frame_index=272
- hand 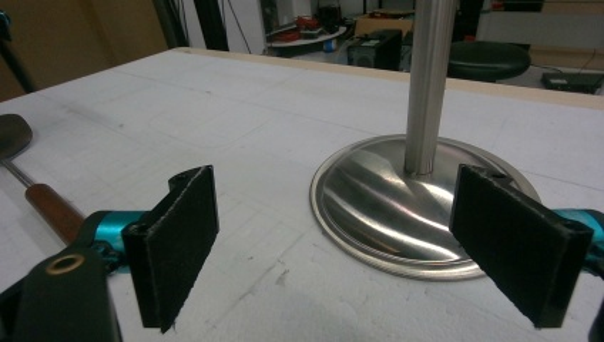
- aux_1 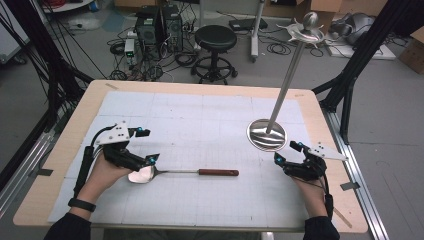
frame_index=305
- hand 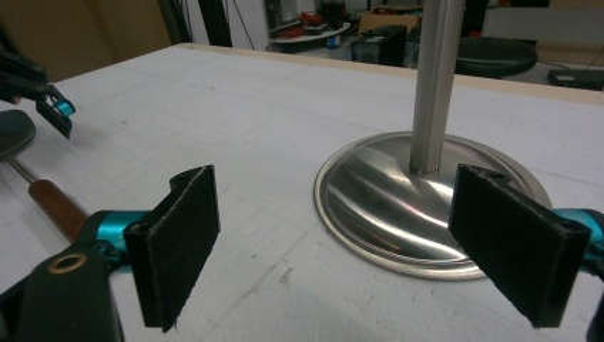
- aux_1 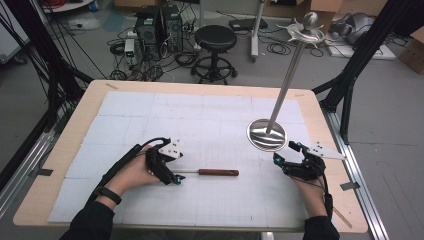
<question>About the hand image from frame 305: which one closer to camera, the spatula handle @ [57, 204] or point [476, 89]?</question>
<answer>The spatula handle @ [57, 204]</answer>
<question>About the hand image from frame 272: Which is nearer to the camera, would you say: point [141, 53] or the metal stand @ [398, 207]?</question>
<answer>The metal stand @ [398, 207]</answer>
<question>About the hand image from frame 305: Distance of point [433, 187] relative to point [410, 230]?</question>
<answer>38mm</answer>
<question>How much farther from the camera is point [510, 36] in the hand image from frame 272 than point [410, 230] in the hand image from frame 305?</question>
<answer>1370mm</answer>
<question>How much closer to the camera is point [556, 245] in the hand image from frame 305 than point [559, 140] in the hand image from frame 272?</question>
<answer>183mm</answer>
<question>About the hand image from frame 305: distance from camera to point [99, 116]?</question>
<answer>392mm</answer>
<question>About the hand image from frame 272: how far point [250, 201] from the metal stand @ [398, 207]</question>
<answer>103mm</answer>
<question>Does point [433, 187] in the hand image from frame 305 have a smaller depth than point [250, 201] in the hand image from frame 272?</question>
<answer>Yep</answer>
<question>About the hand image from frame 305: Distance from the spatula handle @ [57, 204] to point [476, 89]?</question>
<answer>390mm</answer>
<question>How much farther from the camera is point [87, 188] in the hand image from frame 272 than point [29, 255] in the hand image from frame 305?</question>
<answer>62mm</answer>
